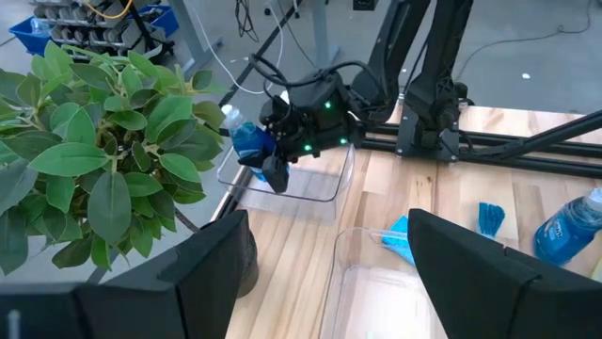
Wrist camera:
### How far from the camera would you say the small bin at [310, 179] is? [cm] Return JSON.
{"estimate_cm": 66.4}

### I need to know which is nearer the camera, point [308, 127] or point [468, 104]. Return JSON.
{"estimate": "point [308, 127]"}

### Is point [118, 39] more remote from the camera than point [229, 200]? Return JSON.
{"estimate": true}

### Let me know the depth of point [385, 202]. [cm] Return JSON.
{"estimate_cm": 60.0}

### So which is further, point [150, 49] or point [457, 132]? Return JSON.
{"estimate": "point [150, 49]"}

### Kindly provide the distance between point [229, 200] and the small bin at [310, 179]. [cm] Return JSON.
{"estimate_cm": 17.8}

